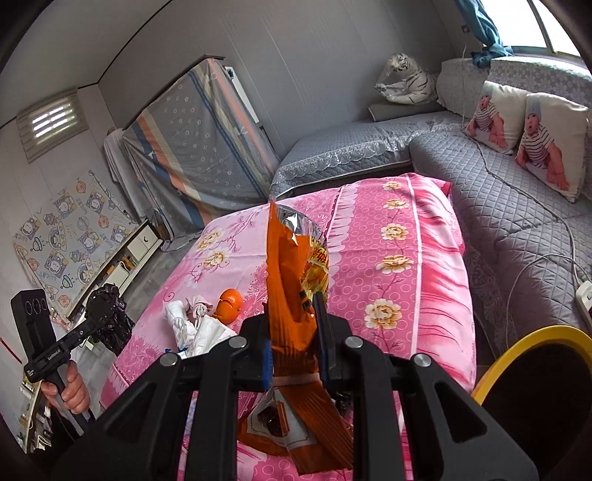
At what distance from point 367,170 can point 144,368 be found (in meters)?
1.47

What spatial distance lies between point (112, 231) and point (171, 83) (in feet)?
6.44

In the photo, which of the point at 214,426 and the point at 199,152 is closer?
the point at 214,426

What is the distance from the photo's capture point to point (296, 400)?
0.263 feet

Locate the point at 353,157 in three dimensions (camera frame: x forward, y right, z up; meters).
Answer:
(1.343, 0.367, 0.524)

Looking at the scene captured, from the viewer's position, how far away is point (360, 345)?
2.90 inches

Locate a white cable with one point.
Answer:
(547, 255)

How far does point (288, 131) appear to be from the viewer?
2261mm

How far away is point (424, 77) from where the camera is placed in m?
1.41

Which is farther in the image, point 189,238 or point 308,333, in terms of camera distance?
point 189,238

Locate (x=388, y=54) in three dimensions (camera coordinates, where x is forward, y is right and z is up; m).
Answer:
(1.521, 0.901, 1.810)

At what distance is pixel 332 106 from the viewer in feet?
6.56

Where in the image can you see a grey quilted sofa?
(518, 222)

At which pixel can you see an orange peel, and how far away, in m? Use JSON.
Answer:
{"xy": [230, 302], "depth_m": 0.381}

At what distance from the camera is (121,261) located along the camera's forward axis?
7.235 ft

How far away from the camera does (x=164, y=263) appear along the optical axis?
2399 millimetres

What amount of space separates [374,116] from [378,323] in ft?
6.55

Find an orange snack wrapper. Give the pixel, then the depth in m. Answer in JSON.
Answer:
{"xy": [292, 281], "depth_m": 0.096}

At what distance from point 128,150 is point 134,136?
230 mm

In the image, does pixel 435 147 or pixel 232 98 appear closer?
pixel 435 147

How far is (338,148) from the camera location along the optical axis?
4.540 feet
